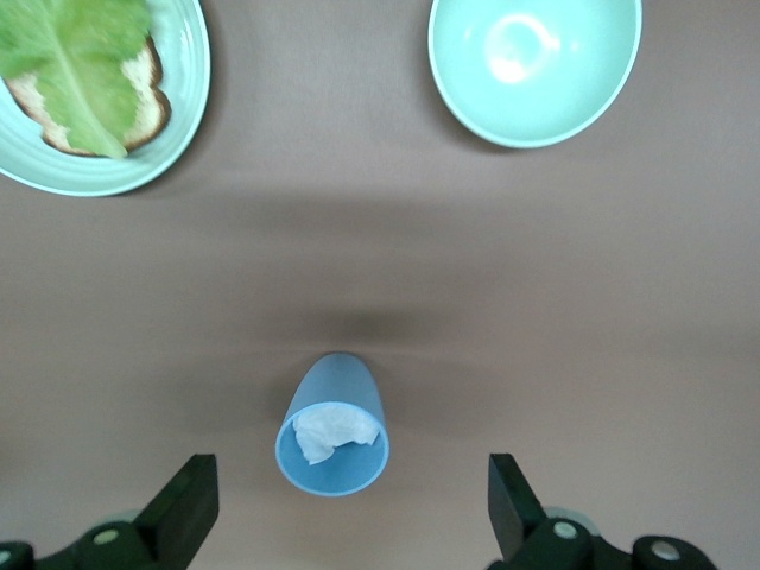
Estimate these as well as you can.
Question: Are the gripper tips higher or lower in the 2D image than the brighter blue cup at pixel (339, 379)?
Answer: Lower

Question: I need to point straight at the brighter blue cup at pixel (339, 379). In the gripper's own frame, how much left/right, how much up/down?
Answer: 1.0 inches to the left, 0.9 inches down

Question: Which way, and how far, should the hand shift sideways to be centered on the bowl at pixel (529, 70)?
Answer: 4.6 inches to the right

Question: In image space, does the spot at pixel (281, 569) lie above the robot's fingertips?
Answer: No

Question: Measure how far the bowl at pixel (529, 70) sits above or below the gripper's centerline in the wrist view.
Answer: 8.1 inches up

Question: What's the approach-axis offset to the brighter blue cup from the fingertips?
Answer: About 7.5 inches

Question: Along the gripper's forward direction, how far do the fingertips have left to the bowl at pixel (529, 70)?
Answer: About 7.4 inches

